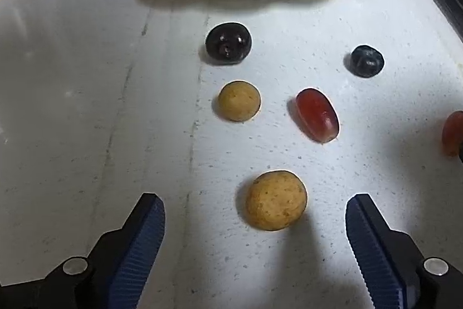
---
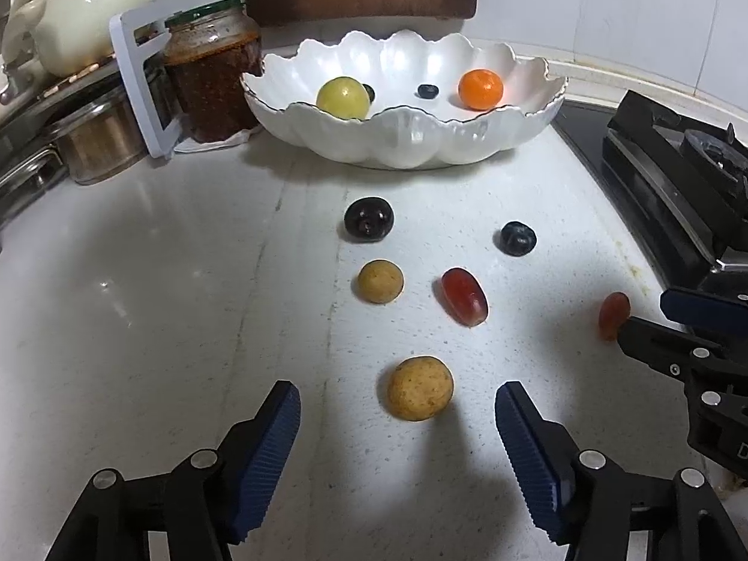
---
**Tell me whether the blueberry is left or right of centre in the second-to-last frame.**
Right.

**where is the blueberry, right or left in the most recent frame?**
Right.

